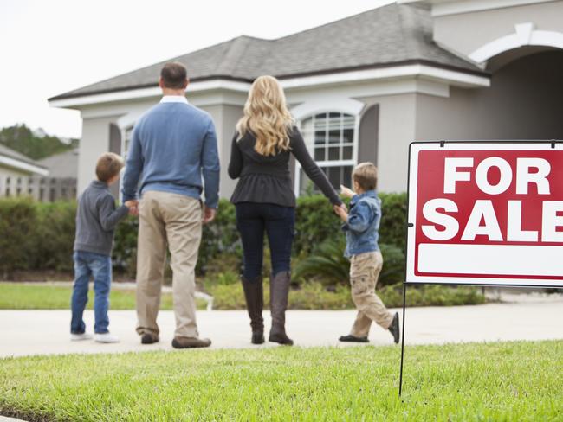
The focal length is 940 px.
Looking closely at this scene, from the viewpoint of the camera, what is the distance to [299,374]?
18.6 feet

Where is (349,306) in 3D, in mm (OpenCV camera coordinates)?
(877, 1235, 12125)

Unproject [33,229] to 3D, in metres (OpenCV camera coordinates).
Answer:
(-4.70, 0.35, 17.80)

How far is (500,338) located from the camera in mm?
8352

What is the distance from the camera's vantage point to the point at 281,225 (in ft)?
25.4

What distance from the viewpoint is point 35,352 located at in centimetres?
728

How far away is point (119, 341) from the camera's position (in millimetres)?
8125

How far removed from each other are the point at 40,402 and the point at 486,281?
2488 millimetres

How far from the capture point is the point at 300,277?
1396 cm

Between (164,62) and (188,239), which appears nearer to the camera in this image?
(188,239)

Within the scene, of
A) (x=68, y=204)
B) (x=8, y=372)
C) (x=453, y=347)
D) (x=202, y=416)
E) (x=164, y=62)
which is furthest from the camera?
(x=164, y=62)

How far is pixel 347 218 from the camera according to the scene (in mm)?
7750

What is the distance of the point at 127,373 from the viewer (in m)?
5.83

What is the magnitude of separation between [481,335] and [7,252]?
11245mm

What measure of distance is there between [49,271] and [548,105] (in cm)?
1034

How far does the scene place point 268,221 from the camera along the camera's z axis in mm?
7734

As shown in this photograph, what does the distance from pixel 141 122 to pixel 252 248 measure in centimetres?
142

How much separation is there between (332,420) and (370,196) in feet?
12.3

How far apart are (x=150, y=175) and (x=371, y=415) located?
379 cm

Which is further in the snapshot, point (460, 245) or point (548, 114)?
point (548, 114)

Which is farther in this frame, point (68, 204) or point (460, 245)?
point (68, 204)

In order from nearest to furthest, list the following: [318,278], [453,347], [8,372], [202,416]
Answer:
[202,416], [8,372], [453,347], [318,278]

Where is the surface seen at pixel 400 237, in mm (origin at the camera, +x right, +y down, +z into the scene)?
(1782, 395, 14062)
